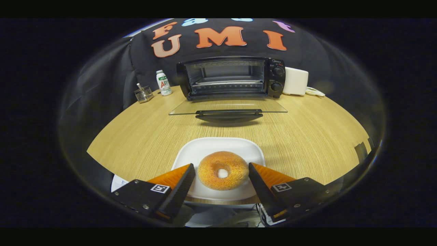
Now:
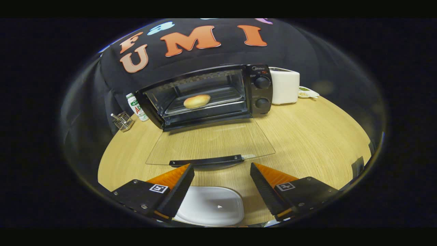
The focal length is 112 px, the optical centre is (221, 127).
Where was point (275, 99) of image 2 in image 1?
[286, 89]
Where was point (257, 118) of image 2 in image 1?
[271, 99]
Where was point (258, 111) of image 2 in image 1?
[272, 93]
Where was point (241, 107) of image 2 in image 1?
[259, 87]
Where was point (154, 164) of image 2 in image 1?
[174, 119]
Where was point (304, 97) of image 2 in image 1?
[311, 94]
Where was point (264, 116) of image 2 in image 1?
[276, 99]
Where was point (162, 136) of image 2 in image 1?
[184, 103]
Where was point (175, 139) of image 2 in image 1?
[198, 105]
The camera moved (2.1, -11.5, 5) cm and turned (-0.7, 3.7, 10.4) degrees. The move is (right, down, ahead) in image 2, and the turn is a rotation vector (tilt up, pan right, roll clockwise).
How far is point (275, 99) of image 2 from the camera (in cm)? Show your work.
In image 1: (286, 89)
Lens distortion: too large to triangulate
Estimated depth ≈ 34.8 cm
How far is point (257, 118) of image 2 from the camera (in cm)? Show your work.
In image 1: (271, 99)
Lens distortion: too large to triangulate
Estimated depth ≈ 32.8 cm
